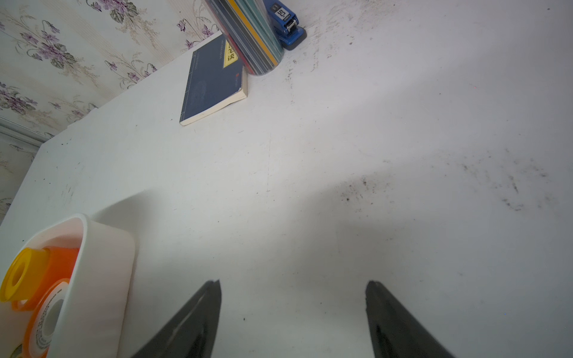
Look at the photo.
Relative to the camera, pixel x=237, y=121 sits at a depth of 11.7 in.
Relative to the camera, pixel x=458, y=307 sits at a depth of 5.3 in.
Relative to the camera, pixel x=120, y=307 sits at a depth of 9.5 in.
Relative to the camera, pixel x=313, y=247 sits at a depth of 7.4 in.
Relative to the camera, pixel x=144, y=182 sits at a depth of 13.1 in.
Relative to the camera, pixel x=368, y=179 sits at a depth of 7.5 in.
